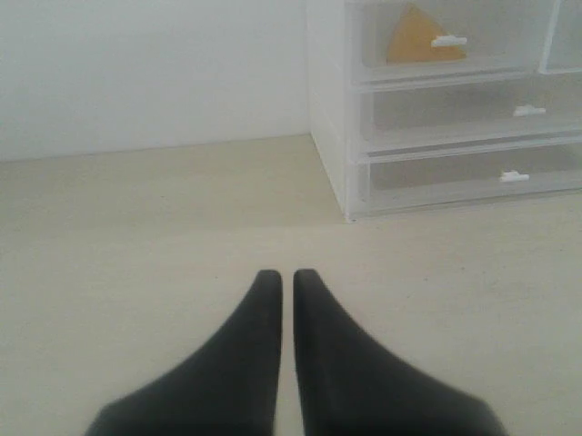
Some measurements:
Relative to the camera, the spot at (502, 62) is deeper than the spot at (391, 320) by 54 mm.
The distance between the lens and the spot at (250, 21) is 601 mm.
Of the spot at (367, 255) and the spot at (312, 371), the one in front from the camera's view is the spot at (312, 371).
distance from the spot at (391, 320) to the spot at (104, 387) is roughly 221 mm
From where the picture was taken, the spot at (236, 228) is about 486 mm away.
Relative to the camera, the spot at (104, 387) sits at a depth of 322 mm.
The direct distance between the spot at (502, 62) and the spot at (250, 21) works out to 329 mm.
